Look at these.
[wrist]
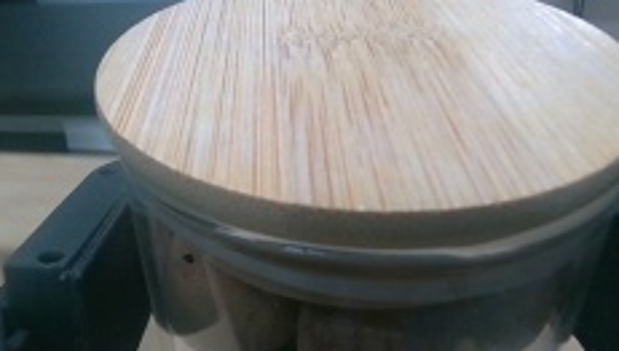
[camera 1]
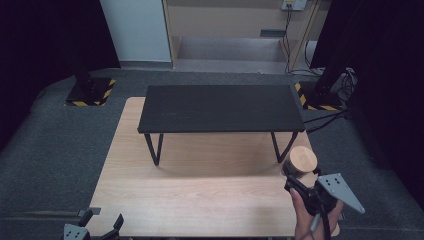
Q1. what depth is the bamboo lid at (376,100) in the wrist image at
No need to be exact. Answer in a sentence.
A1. The camera sees the bamboo lid at (376,100) in the wrist image at a depth of 7 centimetres.

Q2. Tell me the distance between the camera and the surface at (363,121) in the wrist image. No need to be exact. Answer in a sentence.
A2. The camera sees the surface at (363,121) in the wrist image at a depth of 6 centimetres.

